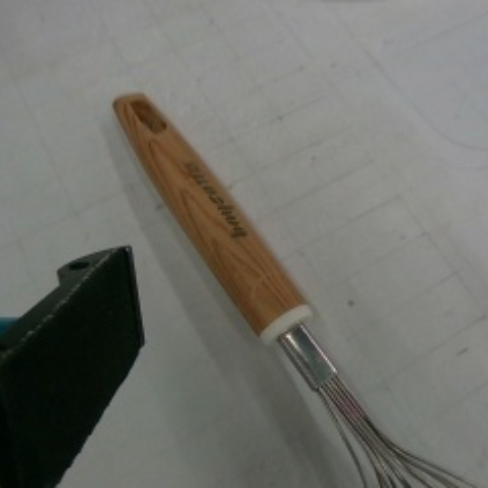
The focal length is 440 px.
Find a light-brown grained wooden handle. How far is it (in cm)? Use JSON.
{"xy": [234, 251], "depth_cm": 14.8}
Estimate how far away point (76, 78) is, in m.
0.201
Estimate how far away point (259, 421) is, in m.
0.150
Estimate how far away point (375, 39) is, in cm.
21.7
